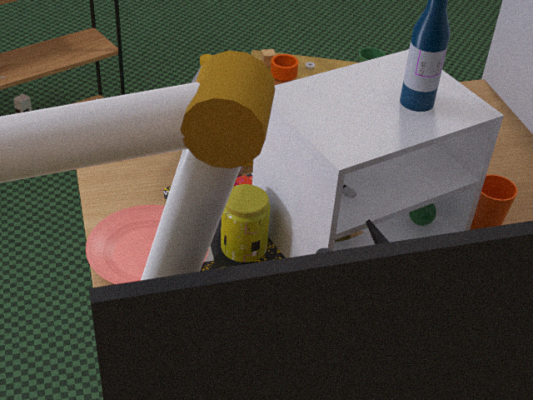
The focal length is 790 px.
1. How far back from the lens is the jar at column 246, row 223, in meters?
Roughly 1.40 meters.
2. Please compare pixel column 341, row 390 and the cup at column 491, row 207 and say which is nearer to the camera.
Pixel column 341, row 390.
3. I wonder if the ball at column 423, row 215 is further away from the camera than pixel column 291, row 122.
Yes.
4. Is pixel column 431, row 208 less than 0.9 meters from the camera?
No.
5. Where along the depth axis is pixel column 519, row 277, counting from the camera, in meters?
Roughly 0.92 meters.
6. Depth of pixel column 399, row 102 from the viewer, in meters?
Roughly 1.37 meters.
